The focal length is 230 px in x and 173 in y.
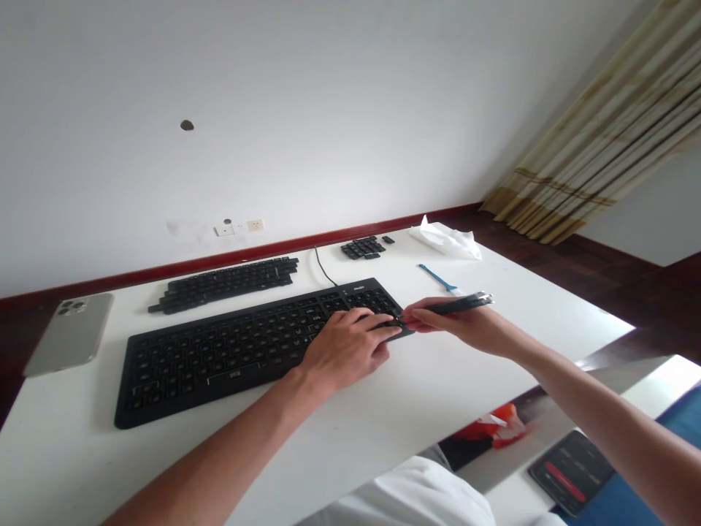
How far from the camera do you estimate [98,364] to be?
0.27 meters

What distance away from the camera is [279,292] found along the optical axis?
15.99 inches

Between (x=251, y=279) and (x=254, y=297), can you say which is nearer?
(x=254, y=297)

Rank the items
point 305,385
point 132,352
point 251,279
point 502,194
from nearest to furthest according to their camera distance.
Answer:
point 305,385, point 132,352, point 251,279, point 502,194

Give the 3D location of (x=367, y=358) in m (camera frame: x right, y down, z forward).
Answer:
(0.019, 0.158, 0.291)

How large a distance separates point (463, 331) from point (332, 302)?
19.7cm

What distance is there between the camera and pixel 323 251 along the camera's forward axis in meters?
0.53

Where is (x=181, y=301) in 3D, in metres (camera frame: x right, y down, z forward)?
(-0.303, 0.092, 0.364)

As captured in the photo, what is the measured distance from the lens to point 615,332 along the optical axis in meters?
0.45

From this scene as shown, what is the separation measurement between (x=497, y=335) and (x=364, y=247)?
33.7 centimetres

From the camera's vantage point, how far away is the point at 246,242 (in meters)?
1.40

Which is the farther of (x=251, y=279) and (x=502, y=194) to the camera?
(x=502, y=194)

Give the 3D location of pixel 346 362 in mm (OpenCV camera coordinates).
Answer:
(-7, 160, 280)

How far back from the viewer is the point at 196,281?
0.41 metres

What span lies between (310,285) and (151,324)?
279 mm

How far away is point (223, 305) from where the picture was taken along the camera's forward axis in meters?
0.37

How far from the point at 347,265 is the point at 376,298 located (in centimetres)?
12.3

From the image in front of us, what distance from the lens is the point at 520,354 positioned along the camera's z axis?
0.28 m

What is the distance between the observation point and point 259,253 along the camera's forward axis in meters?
1.30

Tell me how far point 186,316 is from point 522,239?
7.530 ft

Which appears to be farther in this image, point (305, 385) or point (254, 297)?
point (254, 297)

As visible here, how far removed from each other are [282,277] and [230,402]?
0.867 ft

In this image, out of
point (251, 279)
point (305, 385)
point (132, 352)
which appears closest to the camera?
point (305, 385)
